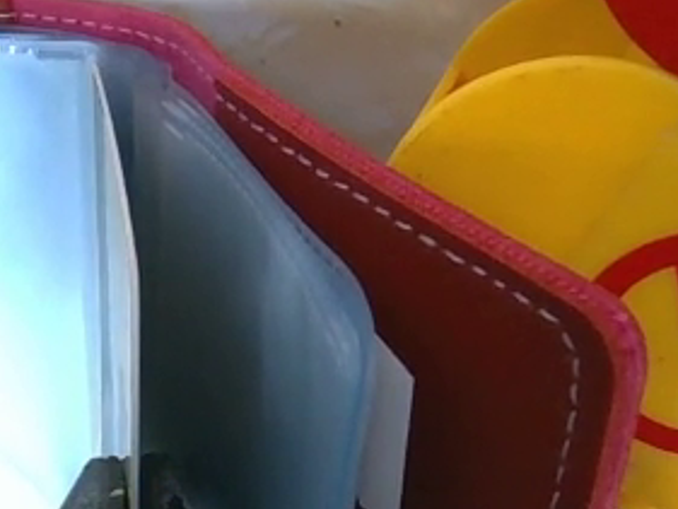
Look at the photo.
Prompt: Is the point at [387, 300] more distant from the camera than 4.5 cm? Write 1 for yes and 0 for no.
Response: 1

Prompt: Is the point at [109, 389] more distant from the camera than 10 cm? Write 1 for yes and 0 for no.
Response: 1

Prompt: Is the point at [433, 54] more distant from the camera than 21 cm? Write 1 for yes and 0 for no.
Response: 0

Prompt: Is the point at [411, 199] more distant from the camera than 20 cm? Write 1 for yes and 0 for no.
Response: 0

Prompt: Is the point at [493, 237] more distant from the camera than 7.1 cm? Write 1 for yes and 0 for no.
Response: 1

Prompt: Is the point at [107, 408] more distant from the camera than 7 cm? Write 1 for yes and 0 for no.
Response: 1

